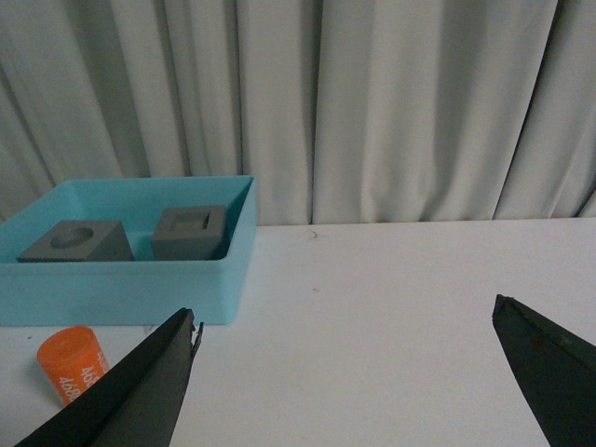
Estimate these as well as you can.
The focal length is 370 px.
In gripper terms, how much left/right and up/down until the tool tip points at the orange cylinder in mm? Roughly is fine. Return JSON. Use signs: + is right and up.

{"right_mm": -214, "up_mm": -198}

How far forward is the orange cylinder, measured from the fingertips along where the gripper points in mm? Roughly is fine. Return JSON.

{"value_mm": 151}

